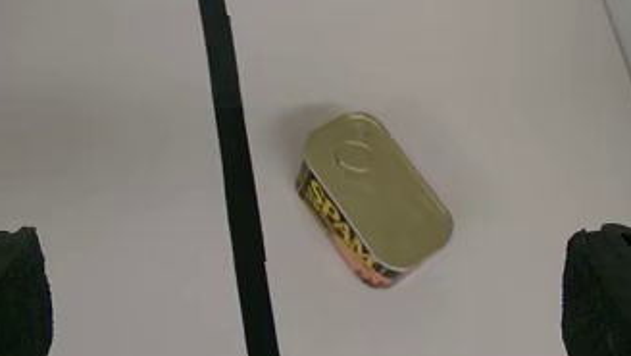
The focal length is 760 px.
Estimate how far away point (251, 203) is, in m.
0.476
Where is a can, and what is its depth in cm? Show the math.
Position in the image: (383, 218)
Opposite edges: (316, 129), (418, 265)
Span in pixels = √((418 − 316)² + (265 − 129)²) = 170 px
True span ≈ 10.1 cm
Distance = focal length × true span / span in pixels = 760 × 10.1 / 170 = 45.2 cm
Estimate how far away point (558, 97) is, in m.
0.564
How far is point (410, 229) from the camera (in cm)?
44.0
